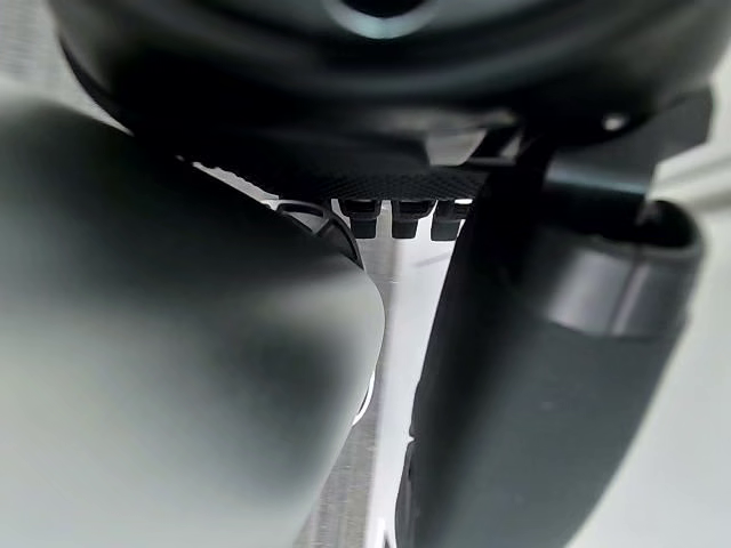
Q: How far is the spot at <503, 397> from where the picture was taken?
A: About 5.2 cm
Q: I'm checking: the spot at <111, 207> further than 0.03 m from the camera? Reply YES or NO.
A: YES
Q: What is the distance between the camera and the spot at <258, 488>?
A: About 6.9 cm
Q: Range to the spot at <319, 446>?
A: About 8.4 cm
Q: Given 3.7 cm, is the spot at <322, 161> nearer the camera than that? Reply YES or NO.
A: NO
